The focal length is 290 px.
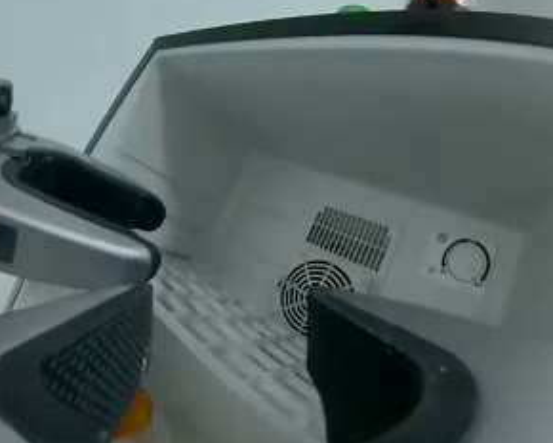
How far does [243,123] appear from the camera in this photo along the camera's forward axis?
0.321 metres

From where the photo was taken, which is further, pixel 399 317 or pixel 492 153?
pixel 492 153

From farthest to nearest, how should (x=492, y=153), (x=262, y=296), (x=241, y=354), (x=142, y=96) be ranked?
(x=262, y=296) → (x=142, y=96) → (x=241, y=354) → (x=492, y=153)

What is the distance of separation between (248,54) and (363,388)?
0.649ft

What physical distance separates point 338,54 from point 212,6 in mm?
933

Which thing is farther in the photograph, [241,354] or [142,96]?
[142,96]

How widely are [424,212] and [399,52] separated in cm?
20.4

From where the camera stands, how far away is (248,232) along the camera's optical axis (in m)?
0.384

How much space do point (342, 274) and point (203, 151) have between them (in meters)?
0.210

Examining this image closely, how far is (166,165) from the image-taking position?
0.992ft

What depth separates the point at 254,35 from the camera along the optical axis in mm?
174

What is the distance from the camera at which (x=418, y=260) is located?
285 millimetres

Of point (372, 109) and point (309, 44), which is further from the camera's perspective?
point (372, 109)

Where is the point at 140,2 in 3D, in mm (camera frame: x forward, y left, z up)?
(685, 433, 697)

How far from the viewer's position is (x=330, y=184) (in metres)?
0.348

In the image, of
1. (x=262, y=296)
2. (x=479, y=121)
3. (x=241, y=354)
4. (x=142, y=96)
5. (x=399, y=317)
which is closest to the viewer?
(x=399, y=317)

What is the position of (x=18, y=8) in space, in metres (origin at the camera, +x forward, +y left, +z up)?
(0.519, 0.819, 0.638)

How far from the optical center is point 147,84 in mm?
247

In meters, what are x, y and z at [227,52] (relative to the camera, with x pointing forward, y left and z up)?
(0.187, 0.034, 0.125)

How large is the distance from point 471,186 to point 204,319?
242 millimetres

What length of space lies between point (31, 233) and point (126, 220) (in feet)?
0.298

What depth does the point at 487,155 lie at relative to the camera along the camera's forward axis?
173 millimetres

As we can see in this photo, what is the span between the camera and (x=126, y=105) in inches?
9.51
